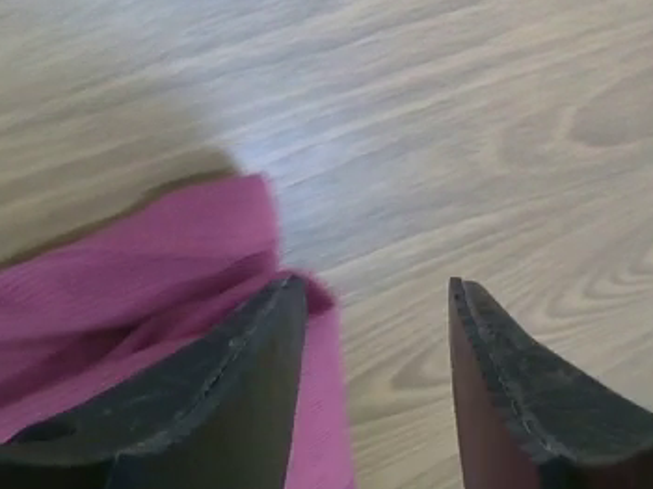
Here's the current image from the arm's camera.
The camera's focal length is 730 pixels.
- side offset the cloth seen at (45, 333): left by 0.074 m
